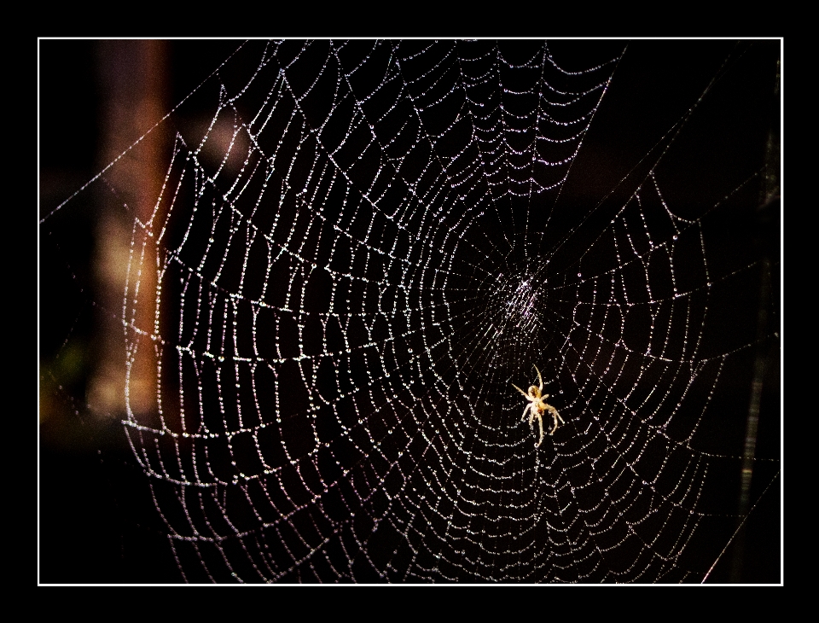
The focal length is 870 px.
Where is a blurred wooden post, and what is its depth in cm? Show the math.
Position in the image: (116, 227)
Edge pixels: (121, 416), (134, 40)
Size in the image = sqrt((134 - 121)^2 + (416 - 40)^2) = 376 px
True size ≈ 50.0 cm
Distance = focal length * true size / size in the image = 870 * 50.0 / 376 = 115.7 cm
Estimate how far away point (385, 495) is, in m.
1.415
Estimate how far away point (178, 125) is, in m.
1.190
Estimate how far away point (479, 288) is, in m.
1.328
